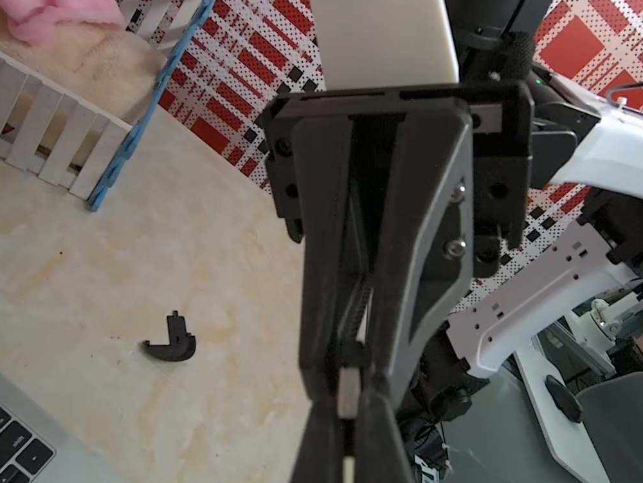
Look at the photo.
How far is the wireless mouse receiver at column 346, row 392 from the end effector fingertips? 9 mm
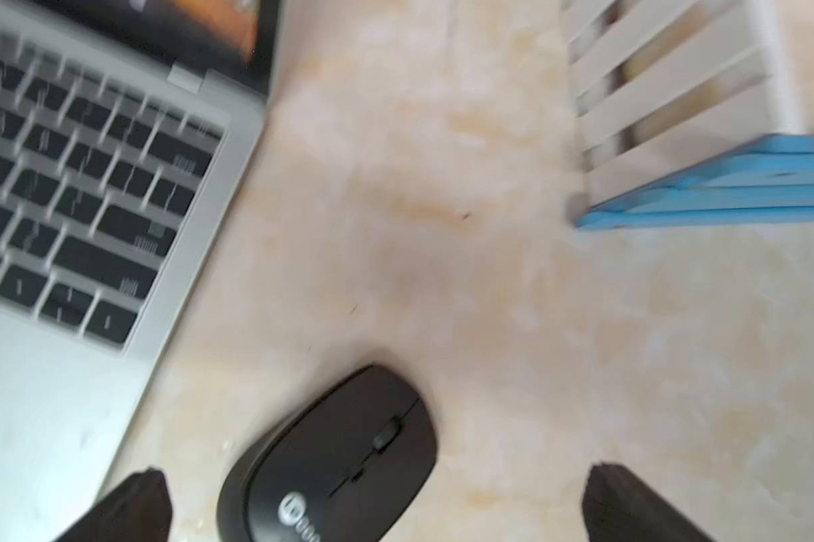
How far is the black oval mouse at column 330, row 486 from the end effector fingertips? 90 mm
